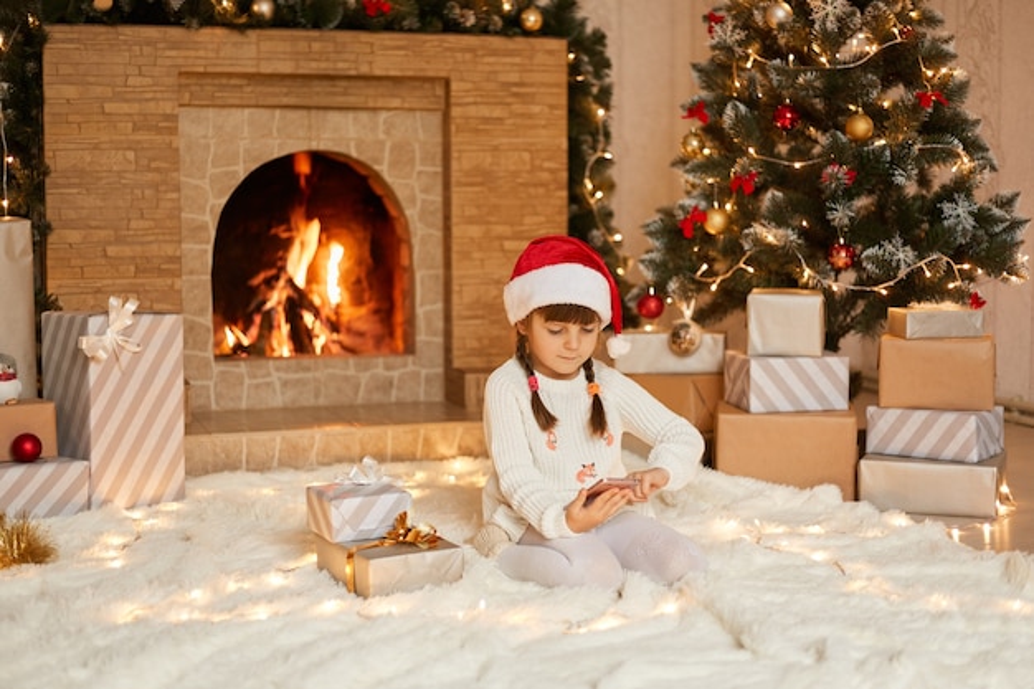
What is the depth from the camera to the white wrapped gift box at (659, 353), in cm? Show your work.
Edges: (614, 360), (723, 359)
Physical size across the line of sight: about 37.6 cm
Size in pixels = sqrt((723 - 614)^2 + (360 - 359)^2) = 109 px
Focal length: about 1300 px
Distance from the camera = focal length * physical size / size in pixels = 1300 * 37.6 / 109 = 448.4 cm
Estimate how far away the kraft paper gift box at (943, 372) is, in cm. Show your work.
Edges: (878, 371), (995, 373)
Physical size across the line of sight: about 35.5 cm
Size in pixels = sqrt((995 - 878)^2 + (373 - 371)^2) = 117 px
Distance from the camera = focal length * physical size / size in pixels = 1300 * 35.5 / 117 = 394.4 cm
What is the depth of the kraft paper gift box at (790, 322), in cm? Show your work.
Edges: (746, 322), (825, 322)
Physical size across the line of sight: about 25.1 cm
Size in pixels = 825 - 746 = 79 px
Distance from the camera = focal length * physical size / size in pixels = 1300 * 25.1 / 79 = 413.0 cm
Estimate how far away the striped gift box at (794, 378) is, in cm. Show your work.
Edges: (723, 381), (849, 386)
Physical size across the line of sight: about 39.8 cm
Size in pixels = sqrt((849 - 723)^2 + (386 - 381)^2) = 126 px
Distance from the camera = focal length * physical size / size in pixels = 1300 * 39.8 / 126 = 410.6 cm
